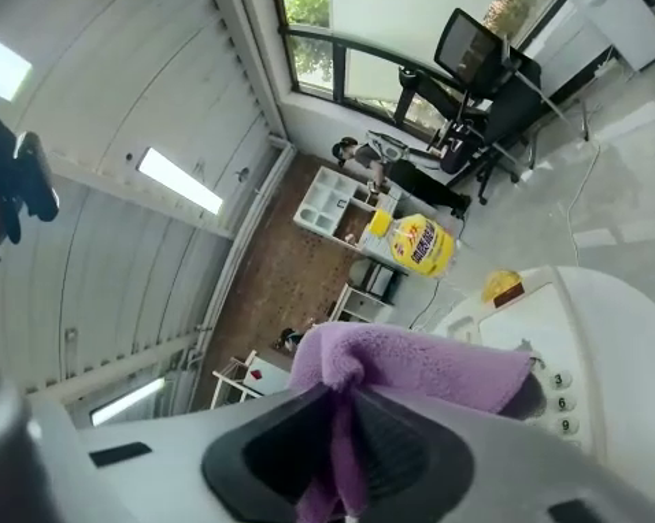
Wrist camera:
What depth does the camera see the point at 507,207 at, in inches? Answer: 47.3 in
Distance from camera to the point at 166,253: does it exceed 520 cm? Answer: no
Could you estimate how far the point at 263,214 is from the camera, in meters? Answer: 3.606 m
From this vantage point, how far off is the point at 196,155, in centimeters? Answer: 208.4 cm
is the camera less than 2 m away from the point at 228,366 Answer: no
